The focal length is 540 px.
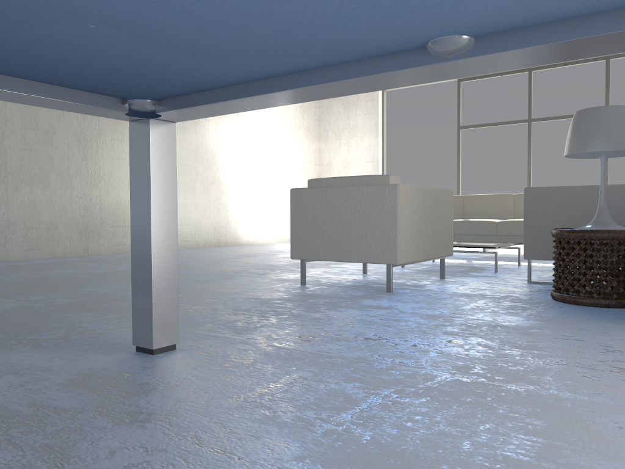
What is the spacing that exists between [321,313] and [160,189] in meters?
0.98

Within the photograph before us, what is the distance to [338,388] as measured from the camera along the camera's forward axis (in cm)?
133

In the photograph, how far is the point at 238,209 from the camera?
7871 mm

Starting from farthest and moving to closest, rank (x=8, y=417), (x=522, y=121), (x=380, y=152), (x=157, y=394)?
(x=380, y=152)
(x=522, y=121)
(x=157, y=394)
(x=8, y=417)

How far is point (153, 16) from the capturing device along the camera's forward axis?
894 millimetres

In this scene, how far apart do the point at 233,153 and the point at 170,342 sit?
248 inches

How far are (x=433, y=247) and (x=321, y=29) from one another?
2.49 metres

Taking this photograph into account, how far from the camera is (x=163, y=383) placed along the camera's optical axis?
53.9 inches

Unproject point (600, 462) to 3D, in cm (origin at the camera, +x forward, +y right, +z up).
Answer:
(92, 49, -39)

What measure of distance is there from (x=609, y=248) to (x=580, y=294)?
25 centimetres

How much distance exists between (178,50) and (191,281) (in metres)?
2.60

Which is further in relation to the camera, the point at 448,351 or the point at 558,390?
the point at 448,351

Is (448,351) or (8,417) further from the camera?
(448,351)

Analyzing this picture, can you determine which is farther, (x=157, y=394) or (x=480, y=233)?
(x=480, y=233)

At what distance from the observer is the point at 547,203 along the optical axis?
3.22 meters

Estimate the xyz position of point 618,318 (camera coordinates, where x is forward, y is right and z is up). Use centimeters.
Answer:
(220, 125, -34)

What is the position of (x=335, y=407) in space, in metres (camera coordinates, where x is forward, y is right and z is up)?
(1.19, 0.05, -0.38)

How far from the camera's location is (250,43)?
103 cm

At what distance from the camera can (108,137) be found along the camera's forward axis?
6.13 meters

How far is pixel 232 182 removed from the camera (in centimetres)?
776

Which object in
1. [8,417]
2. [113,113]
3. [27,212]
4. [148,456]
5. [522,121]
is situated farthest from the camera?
[522,121]

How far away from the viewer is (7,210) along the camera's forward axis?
524 centimetres

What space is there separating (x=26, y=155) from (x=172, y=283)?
451cm
